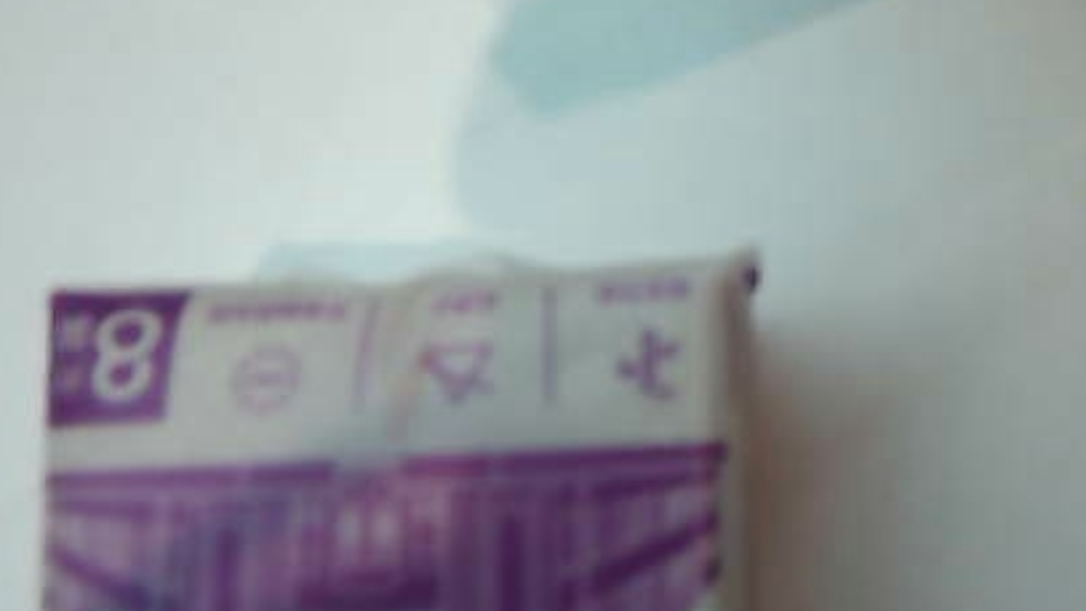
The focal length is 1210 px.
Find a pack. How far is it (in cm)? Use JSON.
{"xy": [396, 561], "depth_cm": 8.0}
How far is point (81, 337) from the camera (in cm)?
8.5
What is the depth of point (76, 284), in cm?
12.6
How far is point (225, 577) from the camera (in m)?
0.080
